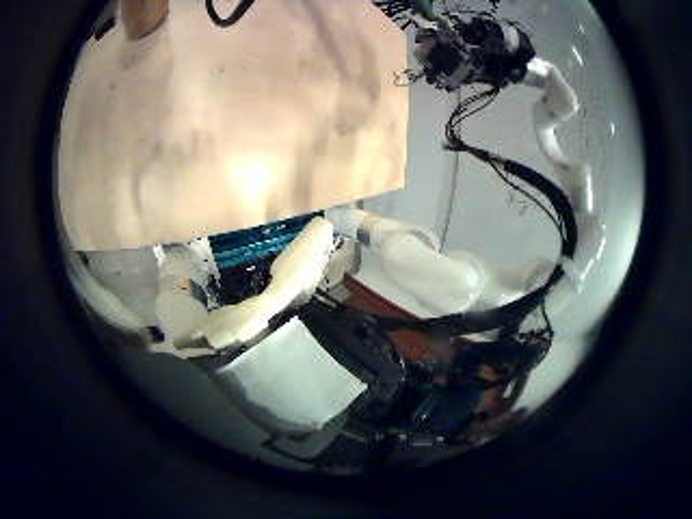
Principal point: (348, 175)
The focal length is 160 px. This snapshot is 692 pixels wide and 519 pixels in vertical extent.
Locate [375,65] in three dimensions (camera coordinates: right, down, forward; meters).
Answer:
(0.093, -0.384, 0.507)

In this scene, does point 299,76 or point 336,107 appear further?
point 336,107

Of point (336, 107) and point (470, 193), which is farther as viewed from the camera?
point (470, 193)

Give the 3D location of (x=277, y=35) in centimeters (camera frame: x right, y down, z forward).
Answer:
(-15.7, -31.0, 27.3)

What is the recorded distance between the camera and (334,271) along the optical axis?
1.50 meters

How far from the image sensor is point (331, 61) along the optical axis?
1.261ft

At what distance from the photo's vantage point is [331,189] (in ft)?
1.47

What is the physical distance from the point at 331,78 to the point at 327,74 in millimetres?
17

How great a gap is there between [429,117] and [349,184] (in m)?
0.93

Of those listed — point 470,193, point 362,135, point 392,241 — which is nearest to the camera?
point 392,241

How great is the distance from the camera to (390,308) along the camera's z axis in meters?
1.17

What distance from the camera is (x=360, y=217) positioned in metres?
0.45

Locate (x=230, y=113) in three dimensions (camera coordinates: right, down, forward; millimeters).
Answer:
(-218, -114, 250)

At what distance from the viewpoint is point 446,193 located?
103.7 centimetres

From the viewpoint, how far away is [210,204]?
24.5 centimetres

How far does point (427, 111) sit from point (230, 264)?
1332 millimetres

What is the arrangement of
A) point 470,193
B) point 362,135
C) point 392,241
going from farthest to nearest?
point 470,193, point 362,135, point 392,241

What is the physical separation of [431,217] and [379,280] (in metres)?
0.91

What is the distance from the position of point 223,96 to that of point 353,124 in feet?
1.12

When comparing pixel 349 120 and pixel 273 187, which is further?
pixel 349 120

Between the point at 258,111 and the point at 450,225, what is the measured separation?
49.16 inches

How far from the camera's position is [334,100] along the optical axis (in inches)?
16.20

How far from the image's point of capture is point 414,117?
1.15 metres
